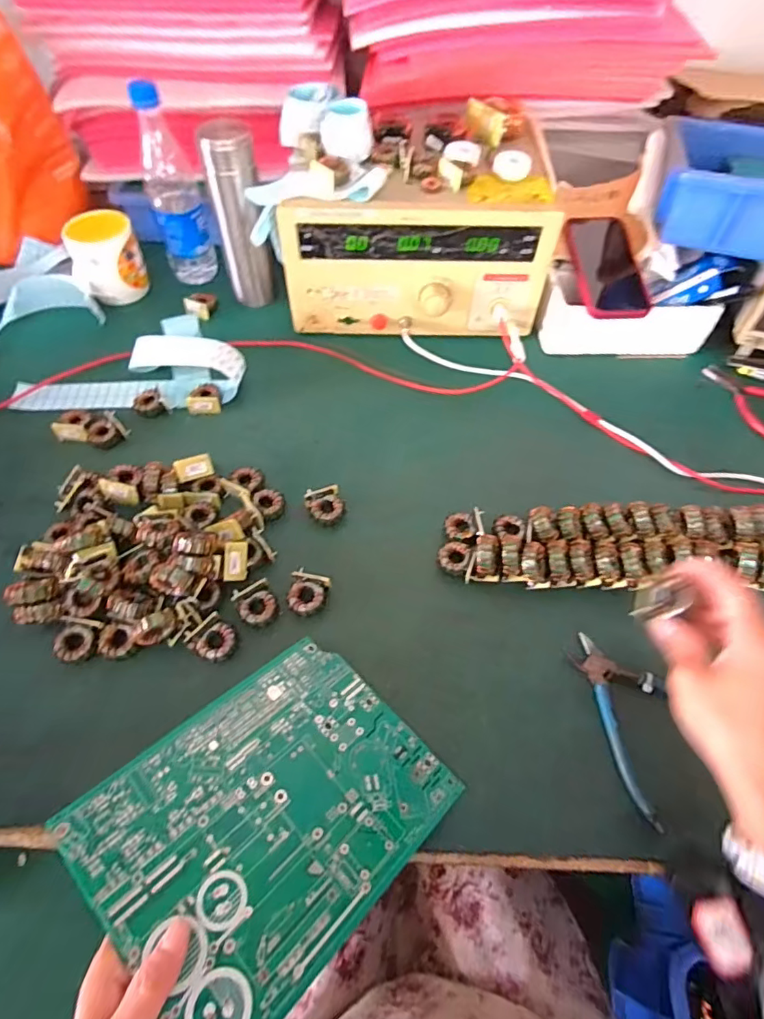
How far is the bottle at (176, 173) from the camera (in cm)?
67.9
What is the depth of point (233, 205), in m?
0.640
